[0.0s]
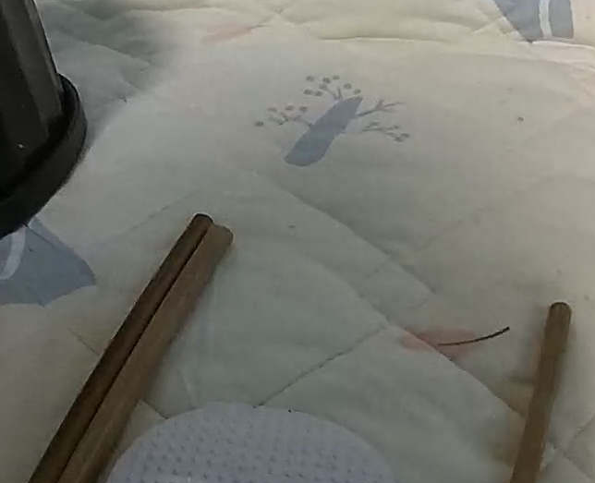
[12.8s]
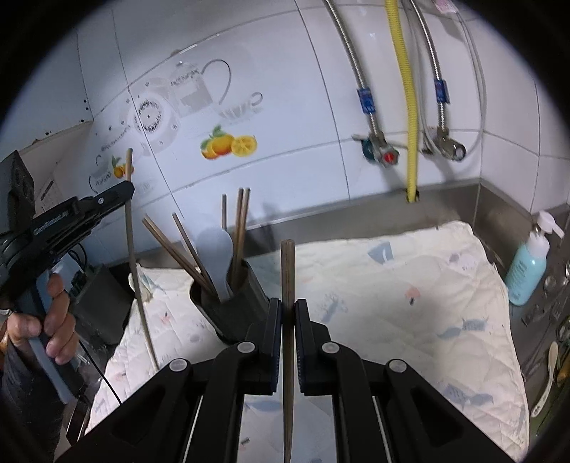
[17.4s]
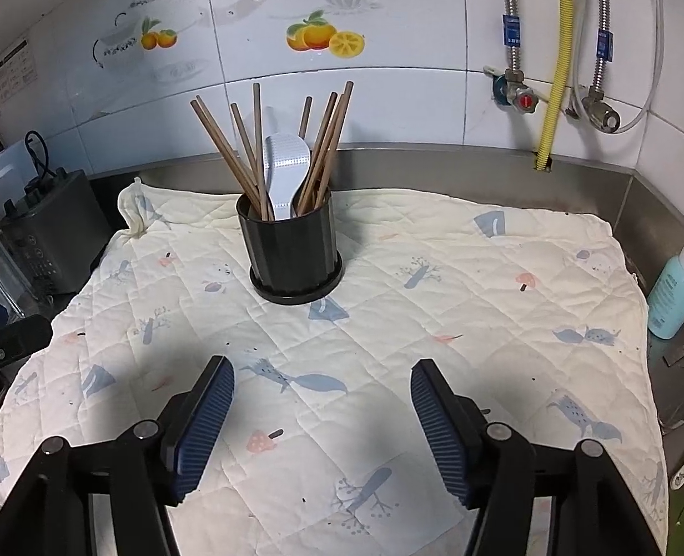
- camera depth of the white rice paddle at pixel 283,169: 37 cm
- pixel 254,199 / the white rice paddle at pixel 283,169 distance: 5 cm
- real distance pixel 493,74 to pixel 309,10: 25 cm
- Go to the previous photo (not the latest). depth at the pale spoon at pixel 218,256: 33 cm
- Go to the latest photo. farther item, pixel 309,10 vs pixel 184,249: pixel 184,249
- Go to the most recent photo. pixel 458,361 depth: 31 cm
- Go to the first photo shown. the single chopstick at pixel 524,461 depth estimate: 12 cm
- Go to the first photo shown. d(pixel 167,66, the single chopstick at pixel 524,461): 21 cm
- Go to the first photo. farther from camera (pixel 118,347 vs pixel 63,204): pixel 63,204
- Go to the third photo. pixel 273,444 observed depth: 26 cm
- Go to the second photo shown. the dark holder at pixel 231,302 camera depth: 27 cm
